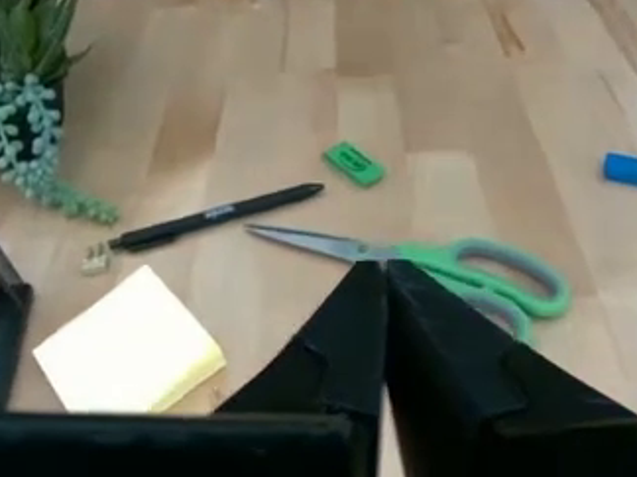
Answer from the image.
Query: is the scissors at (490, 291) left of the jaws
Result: No
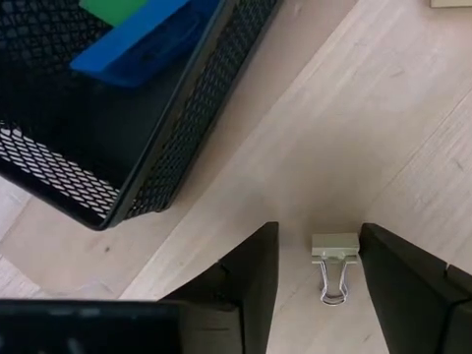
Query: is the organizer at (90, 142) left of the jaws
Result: Yes
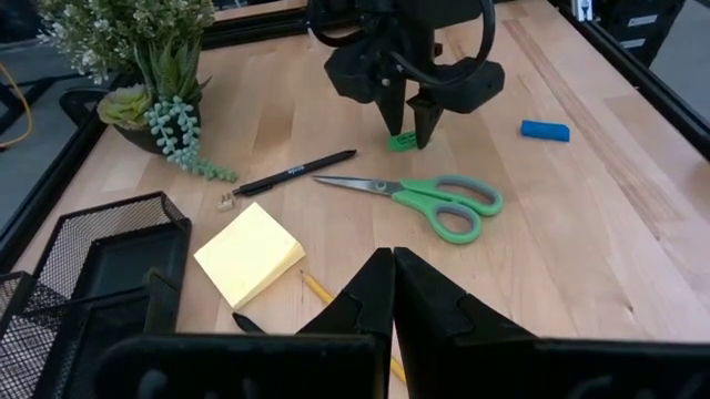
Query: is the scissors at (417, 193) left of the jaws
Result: No
